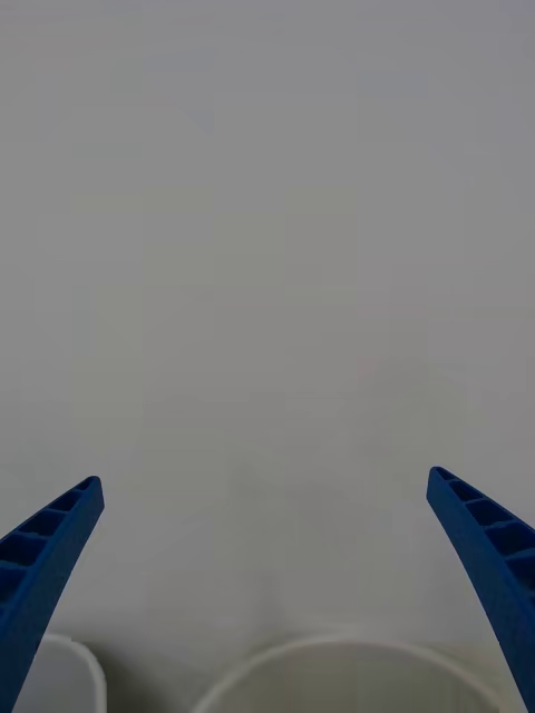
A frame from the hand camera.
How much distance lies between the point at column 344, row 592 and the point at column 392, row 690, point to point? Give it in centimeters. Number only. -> 6.4
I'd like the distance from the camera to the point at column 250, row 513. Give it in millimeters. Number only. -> 276
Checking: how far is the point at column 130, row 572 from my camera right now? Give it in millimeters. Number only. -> 304
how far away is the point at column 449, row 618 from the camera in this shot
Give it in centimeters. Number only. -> 25.7
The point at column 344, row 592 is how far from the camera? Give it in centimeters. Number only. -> 27.0
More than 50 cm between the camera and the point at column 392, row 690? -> No
